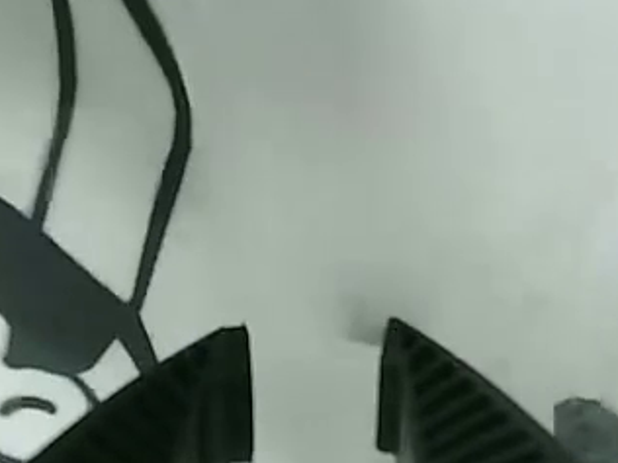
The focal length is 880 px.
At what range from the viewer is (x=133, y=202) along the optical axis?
15.2 centimetres

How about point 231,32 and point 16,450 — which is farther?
point 16,450

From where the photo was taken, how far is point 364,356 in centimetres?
16.6

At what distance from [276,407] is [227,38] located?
72mm

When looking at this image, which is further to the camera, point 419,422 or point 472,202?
point 472,202

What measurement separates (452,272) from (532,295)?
0.050ft

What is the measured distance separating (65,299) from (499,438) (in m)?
0.09

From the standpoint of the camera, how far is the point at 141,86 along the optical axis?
0.471 feet

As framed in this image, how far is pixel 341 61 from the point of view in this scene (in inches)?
5.58

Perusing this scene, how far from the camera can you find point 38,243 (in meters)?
0.16

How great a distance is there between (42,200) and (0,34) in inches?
1.14

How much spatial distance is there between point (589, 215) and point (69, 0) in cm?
9.4

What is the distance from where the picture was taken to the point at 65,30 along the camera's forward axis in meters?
0.14

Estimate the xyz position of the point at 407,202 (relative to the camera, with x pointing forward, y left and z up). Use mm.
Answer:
(152, -17, 5)

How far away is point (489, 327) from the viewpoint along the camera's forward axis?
163mm

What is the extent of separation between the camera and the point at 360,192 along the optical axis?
0.498ft

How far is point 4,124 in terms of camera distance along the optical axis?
0.481ft

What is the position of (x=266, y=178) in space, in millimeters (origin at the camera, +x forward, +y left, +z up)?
(150, 7, 9)

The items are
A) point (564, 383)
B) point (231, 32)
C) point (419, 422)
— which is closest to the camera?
point (419, 422)

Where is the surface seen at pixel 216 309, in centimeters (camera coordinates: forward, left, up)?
(16.1, 1.7, -1.4)

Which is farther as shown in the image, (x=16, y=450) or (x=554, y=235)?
(x=16, y=450)

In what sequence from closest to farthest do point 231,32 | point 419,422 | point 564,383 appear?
point 419,422, point 231,32, point 564,383
